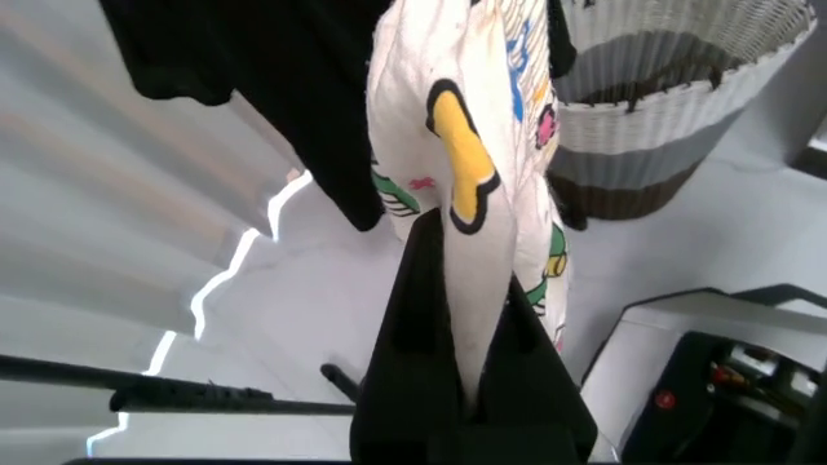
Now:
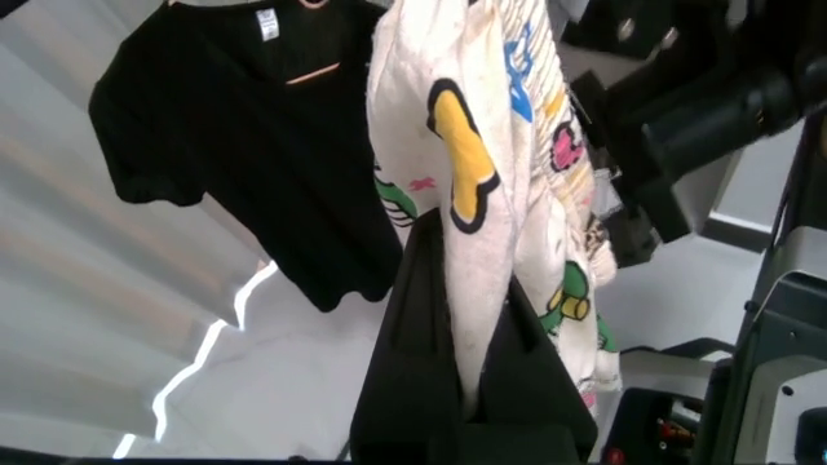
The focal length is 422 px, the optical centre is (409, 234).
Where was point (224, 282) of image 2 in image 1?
[256, 190]
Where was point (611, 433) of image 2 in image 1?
[664, 375]
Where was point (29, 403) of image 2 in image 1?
[75, 299]
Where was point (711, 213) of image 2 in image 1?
[812, 142]
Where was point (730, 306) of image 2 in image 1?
[811, 249]
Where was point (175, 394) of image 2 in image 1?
[211, 297]
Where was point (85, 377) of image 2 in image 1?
[125, 278]
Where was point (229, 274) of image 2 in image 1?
[261, 182]
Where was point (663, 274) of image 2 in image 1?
[733, 208]
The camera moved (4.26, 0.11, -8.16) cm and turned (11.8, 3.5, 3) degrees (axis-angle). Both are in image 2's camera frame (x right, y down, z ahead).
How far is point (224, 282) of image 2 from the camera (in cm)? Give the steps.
Match in image 1: (256, 190)
Lens distortion: small
Without the rotation = (256, 190) rotated by (-11.8, -3.5, -3) degrees = (226, 286)
Disparity in y = 286 − 282 = 4 px, too small to triangulate
Estimated depth ≈ 141.1 cm
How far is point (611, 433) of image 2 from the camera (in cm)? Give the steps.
Match in image 1: (664, 375)
Lens distortion: small
Without the rotation = (664, 375) rotated by (-11.8, -3.5, -3) degrees = (661, 458)
Disparity in x = 661 − 611 = 50 px
Pixels from centre = 661 − 409 = 252 px
Depth = (focal length × move right − pixels from centre × move ahead) ÷ disparity = (422 × 4.26 − 252 × (-8.16)) ÷ 50 = (1797.72 − (-2056.32)) ÷ 50 = 3854.04 ÷ 50 = 77.1 cm
